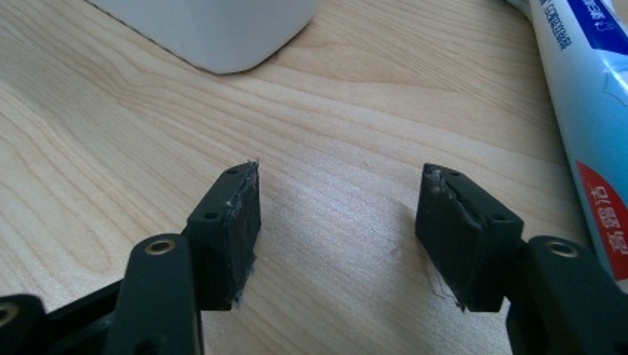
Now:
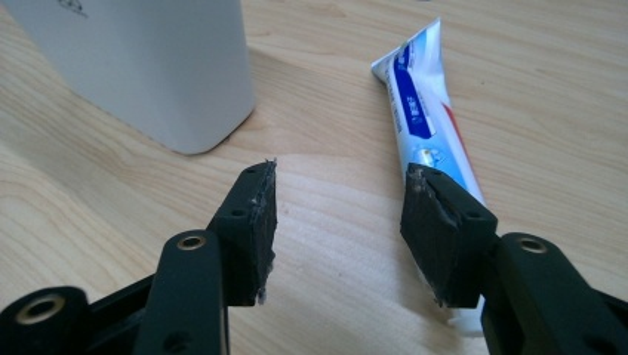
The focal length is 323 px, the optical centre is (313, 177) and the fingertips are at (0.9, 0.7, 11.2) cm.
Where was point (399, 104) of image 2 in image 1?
[562, 4]
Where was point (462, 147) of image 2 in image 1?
out of view
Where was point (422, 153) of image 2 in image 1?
[625, 78]
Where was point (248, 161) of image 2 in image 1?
[305, 90]
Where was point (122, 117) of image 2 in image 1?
[127, 20]
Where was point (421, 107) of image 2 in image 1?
[605, 8]
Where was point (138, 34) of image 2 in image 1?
out of view
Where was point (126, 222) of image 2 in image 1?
[127, 164]
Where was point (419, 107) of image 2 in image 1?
[603, 8]
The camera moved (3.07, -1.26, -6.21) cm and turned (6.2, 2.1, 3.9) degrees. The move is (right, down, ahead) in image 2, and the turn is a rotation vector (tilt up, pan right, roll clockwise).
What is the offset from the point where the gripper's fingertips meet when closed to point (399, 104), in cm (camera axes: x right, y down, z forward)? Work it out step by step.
In image 1: (562, 4)
Lens distortion: small
Corrected for the turn = (562, 4) rotated by (-6.2, -2.1, -3.9) degrees = (522, 36)
Shift in x = 522 - 399 = 123 px
Pixels from centre = 522 - 313 = 209 px
Depth = (focal length · move right - pixels from centre · move ahead) / shift = (323 · 3.07 - 209 · (-6.21)) / 123 = (991.61 - (-1297.89)) / 123 = 2289.5 / 123 = 18.6 cm
Right of the camera = (x - centre x) · depth / focal length = (399 - 313) · 18.6 / 323 = 5.0 cm
Down from the camera = (y - centre y) · depth / focal length = (104 - 177) · 18.6 / 323 = -4.2 cm
Offset = (right, down, depth) - fingertips = (5.0, -4.2, 18.6) - (0.9, 0.7, 11.2) = (4.1, -4.9, 7.4) cm
Is that point where the fingertips would close? no
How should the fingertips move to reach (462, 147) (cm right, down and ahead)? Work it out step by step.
In image 1: out of view, so can't triangulate
Estimated depth ≈ 17.4 cm
Right of the camera = (x - centre x) · depth / focal length = (462 - 313) · 17.4 / 323 = 8.0 cm
Down from the camera = (y - centre y) · depth / focal length = (147 - 177) · 17.4 / 323 = -1.6 cm
Offset = (right, down, depth) - fingertips = (8.0, -1.6, 17.4) - (0.9, 0.7, 11.2) = (7.1, -2.3, 6.2) cm
Is that point where the fingertips would close? no
